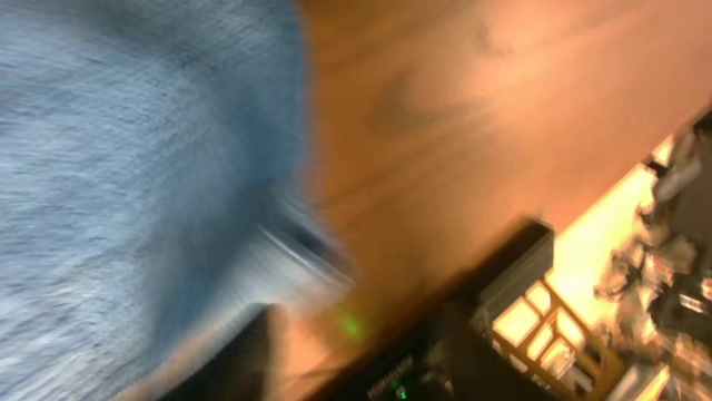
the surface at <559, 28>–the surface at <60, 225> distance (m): 0.316
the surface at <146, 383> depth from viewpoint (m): 0.191
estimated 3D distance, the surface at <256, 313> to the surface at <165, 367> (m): 0.054
